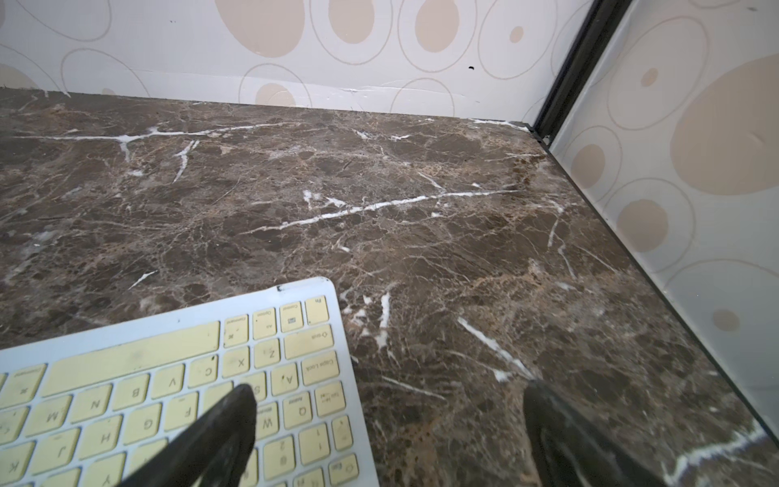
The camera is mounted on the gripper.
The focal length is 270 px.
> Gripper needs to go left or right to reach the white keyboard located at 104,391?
Left.
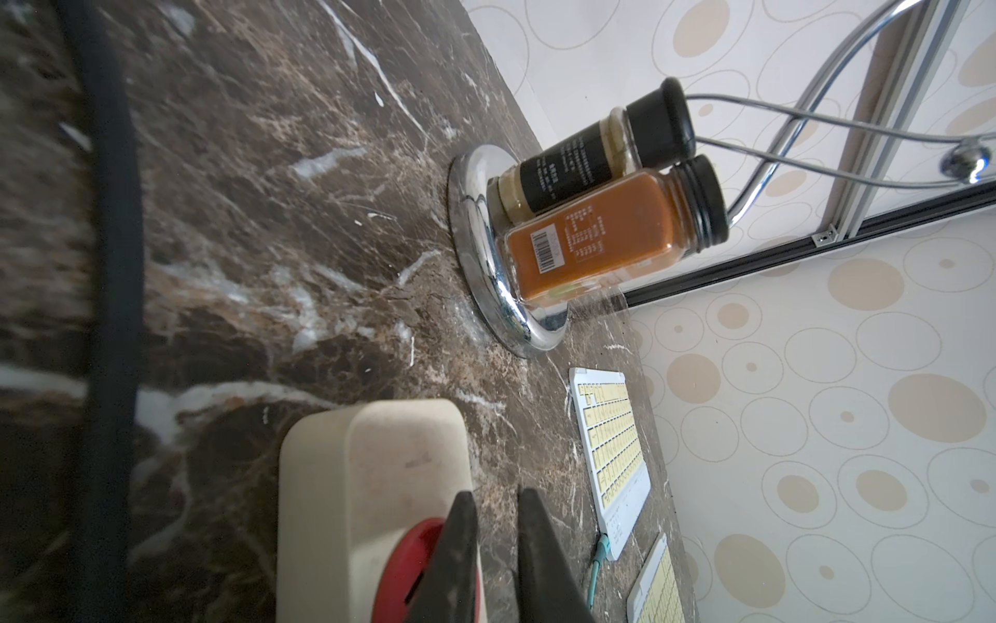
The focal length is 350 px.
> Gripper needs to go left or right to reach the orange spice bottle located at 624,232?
Right.
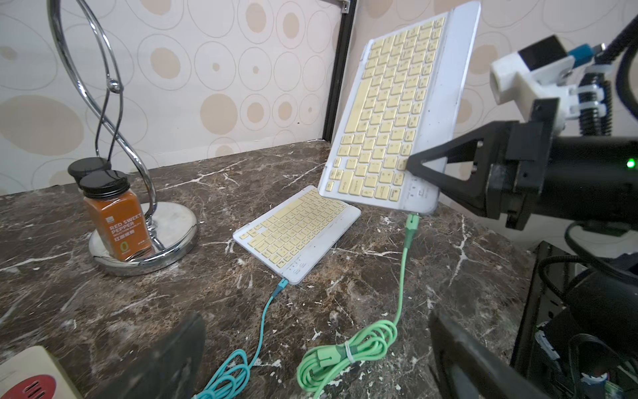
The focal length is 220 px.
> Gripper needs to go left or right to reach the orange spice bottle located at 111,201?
Left.
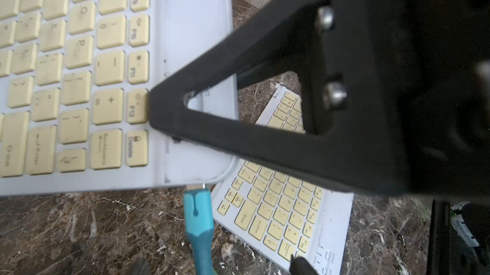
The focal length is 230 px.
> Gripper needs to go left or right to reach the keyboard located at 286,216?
Right.
